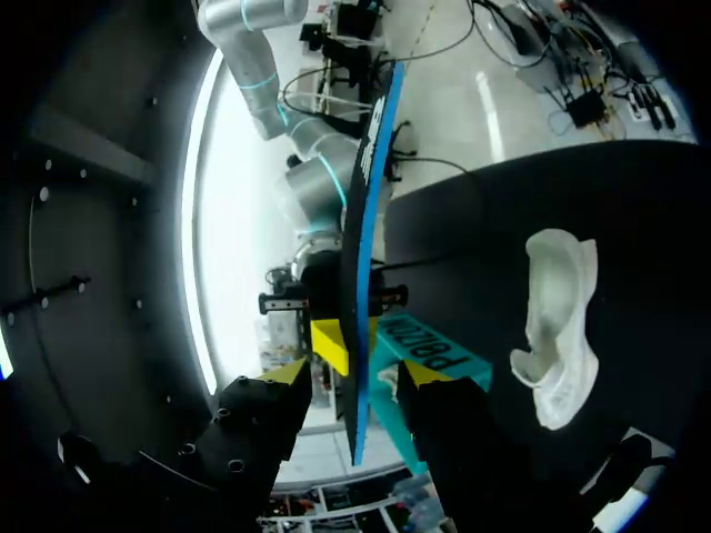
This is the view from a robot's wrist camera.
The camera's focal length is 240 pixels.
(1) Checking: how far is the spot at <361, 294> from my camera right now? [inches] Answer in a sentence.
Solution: The camera sees the spot at <361, 294> at a depth of 4 inches.
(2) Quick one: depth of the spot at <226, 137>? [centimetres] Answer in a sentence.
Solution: The spot at <226, 137> appears at a camera distance of 247 centimetres.
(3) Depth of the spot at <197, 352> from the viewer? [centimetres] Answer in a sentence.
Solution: The spot at <197, 352> has a depth from the camera of 248 centimetres.
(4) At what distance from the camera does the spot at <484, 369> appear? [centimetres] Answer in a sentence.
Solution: In this image, the depth of the spot at <484, 369> is roughly 39 centimetres.
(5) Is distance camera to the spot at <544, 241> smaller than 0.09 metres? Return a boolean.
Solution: false
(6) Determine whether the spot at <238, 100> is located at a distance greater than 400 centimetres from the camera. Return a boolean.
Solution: false
